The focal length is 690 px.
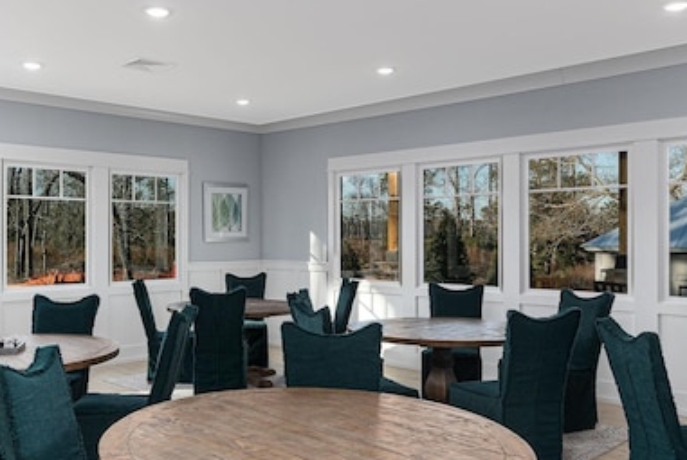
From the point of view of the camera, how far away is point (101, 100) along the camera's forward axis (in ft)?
21.8

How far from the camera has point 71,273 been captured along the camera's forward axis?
677cm

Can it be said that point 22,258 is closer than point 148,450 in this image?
No

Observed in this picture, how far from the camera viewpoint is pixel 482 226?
6667 millimetres

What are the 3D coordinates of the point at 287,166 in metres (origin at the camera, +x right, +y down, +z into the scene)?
(-0.68, -0.76, 8.32)

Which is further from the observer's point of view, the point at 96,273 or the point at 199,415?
the point at 96,273

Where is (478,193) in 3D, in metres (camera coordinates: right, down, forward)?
(1.26, -0.34, 6.70)

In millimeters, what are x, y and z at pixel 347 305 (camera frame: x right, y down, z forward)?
(21, 632, 5809)

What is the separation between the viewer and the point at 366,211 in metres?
7.58

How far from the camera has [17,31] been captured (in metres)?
4.26

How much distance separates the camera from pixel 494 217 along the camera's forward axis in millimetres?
6576

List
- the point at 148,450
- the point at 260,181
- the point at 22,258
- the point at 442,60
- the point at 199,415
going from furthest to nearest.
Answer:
the point at 260,181, the point at 22,258, the point at 442,60, the point at 199,415, the point at 148,450

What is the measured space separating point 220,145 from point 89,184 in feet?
5.84

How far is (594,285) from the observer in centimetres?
598

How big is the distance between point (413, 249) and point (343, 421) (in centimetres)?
480

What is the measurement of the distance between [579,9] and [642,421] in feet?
7.70

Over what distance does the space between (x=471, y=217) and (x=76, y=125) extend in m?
4.00

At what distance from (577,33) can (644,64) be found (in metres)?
1.15

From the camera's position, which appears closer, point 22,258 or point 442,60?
point 442,60

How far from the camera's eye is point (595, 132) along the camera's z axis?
19.2 feet

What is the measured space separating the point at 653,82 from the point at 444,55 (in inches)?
66.4

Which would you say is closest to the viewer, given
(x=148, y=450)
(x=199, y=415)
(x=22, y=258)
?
(x=148, y=450)

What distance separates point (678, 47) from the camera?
211 inches
